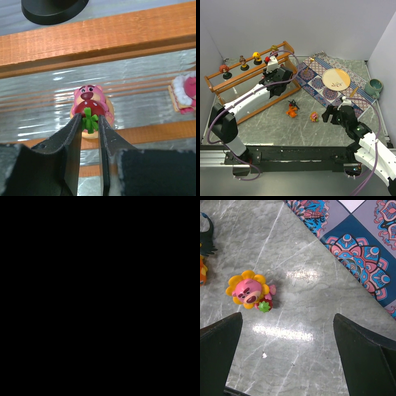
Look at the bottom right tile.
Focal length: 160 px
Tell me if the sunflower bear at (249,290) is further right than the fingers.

no

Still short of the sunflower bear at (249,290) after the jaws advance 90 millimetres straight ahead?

no

